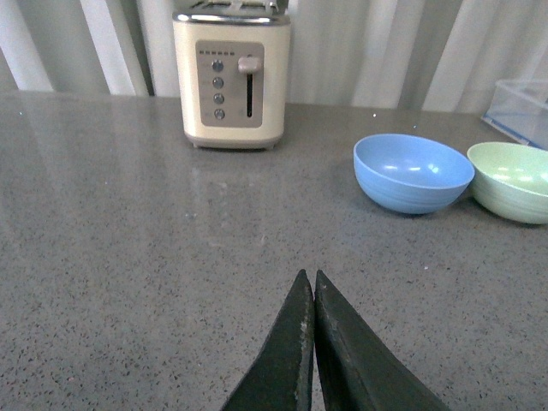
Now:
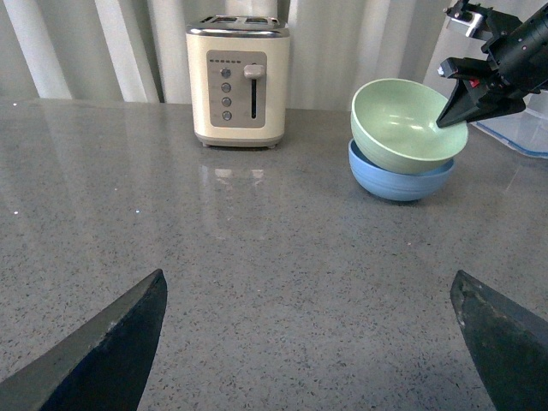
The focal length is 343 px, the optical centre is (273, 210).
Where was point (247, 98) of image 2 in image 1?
[241, 94]
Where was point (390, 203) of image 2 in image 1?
[402, 216]
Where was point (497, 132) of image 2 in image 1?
[513, 130]
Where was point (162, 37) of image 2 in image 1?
[150, 23]
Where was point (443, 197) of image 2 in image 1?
[460, 208]
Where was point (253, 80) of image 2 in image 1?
[249, 74]
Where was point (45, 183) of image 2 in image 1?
[14, 191]
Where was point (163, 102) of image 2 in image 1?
[152, 95]
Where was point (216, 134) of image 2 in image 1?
[207, 134]
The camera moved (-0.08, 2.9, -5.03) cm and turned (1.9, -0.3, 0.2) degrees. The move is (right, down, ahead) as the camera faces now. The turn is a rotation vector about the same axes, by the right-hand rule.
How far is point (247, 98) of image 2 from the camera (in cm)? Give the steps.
In image 1: (241, 94)
Lens distortion: small
Corrected for the turn = (241, 94) rotated by (-1.9, 0.3, -0.2) degrees = (243, 107)
Disparity in y = 107 - 98 = 9 px, too small to triangulate
Depth by eye ≈ 51.0 cm
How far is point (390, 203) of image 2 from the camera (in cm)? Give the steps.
In image 1: (402, 216)
Lens distortion: small
Corrected for the turn = (402, 216) rotated by (-1.9, 0.3, -0.2) degrees = (404, 227)
Disparity in y = 227 - 203 = 24 px
Pixels from centre = 227 - 210 = 17 px
Depth = (focal length · move down - pixels from centre · move ahead) / disparity = (343 · 2.9 - 17 · (-5.03)) / 24 = (994.7 - (-85.51)) / 24 = 1080.21 / 24 = 45.0 cm
